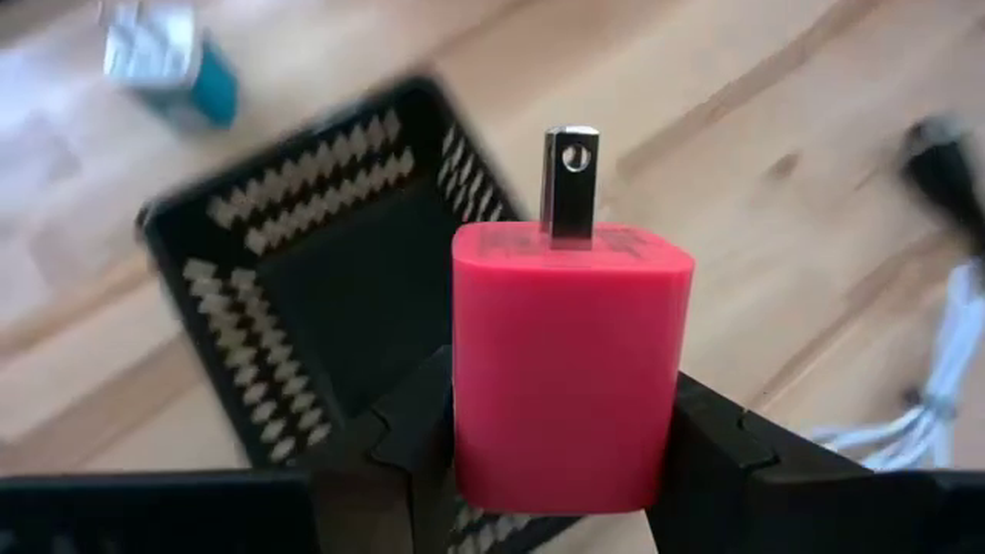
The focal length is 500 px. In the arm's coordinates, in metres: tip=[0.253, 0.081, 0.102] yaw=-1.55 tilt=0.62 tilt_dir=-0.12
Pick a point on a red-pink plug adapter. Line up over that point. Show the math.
Red-pink plug adapter: pixel (571, 370)
Going straight down, the gripper lands at: (543, 370)
Error right in the image ≈ -0.003 m
Error up in the image ≈ -0.003 m
Image right, in the arm's axes = (cos(yaw), sin(yaw)) = (cos(-1.55), sin(-1.55)) = (0.021, -1.000)
Image up, in the arm's axes = (-sin(yaw), cos(yaw)) = (1.000, 0.021)
Move = error right × image right + error up × image up = -0.003 × (0.021, -1.000) + (-0.003) × (1.000, 0.021) = (-0.003, 0.003) m
Target = tip + move = (0.253, 0.081) + (-0.003, 0.003) = (0.250, 0.084) m
Length of the move = √((-0.003)² + 0.003²) = 0.004 m
Already lined up (within 0.02 m)? 0.004 < 0.02, so yes
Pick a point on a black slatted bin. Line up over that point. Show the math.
Black slatted bin: pixel (331, 293)
Going straight down, the gripper lands at: (543, 370)
Error right in the image ≈ -0.081 m
Error up in the image ≈ 0.052 m
Image right, in the arm's axes = (cos(yaw), sin(yaw)) = (cos(-1.55), sin(-1.55)) = (0.021, -1.000)
Image up, in the arm's axes = (-sin(yaw), cos(yaw)) = (1.000, 0.021)
Move = error right × image right + error up × image up = -0.081 × (0.021, -1.000) + 0.052 × (1.000, 0.021) = (0.050, 0.082) m
Target = tip + move = (0.253, 0.081) + (0.050, 0.082) = (0.303, 0.163) m
Length of the move = √(0.050² + 0.082²) = 0.096 m
Already lined up (within 0.02 m)? 0.096 ≥ 0.02, so no
